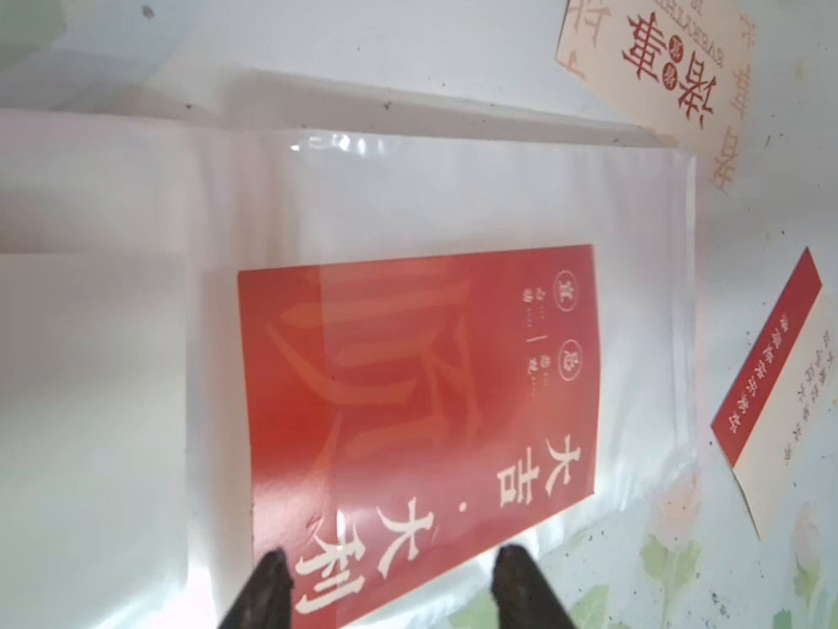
object width the red card at (420,369): 9cm
the peach card at (656,39) z distance from camera: 26cm
more remote of the red card at (420,369) and the red-striped card at (773,404): the red-striped card
